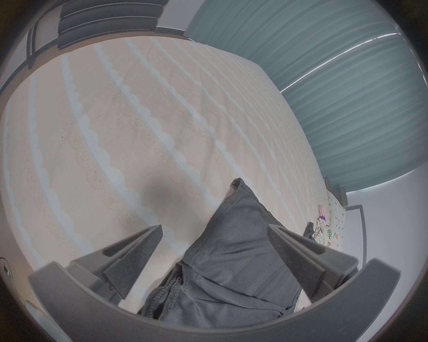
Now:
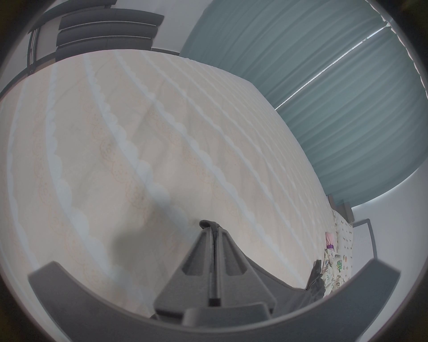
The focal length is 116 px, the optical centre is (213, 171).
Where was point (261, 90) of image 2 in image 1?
[268, 72]
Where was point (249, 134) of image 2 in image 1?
[261, 114]
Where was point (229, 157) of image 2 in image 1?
[250, 130]
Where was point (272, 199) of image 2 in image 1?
[276, 162]
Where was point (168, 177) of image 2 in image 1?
[222, 137]
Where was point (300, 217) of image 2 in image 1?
[296, 182]
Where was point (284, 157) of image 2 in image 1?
[286, 135]
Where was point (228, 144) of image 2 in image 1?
[249, 121]
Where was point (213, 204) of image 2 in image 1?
[245, 155]
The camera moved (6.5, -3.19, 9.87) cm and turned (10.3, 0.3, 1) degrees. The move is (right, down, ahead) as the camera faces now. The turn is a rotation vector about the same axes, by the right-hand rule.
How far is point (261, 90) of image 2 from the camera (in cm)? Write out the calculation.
Match in image 1: (268, 72)
Lens distortion: too large to triangulate
Depth ~ 107.9 cm
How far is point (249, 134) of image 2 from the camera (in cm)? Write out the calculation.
Match in image 1: (261, 114)
Lens distortion: too large to triangulate
Depth ~ 28.1 cm
